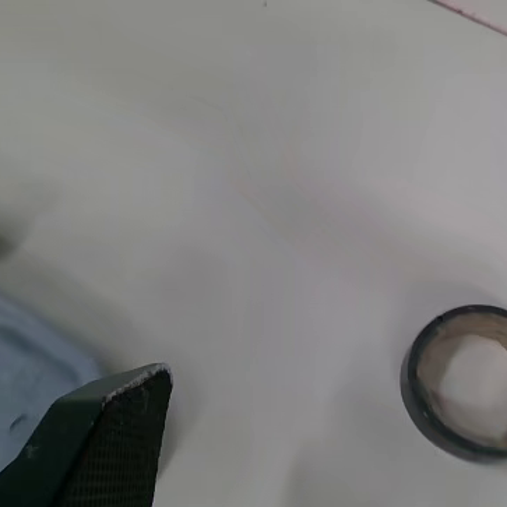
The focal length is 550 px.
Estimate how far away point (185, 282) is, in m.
0.158
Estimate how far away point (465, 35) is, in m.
0.199
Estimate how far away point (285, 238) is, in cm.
16.6
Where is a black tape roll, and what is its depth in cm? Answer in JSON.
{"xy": [489, 321], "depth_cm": 15.7}
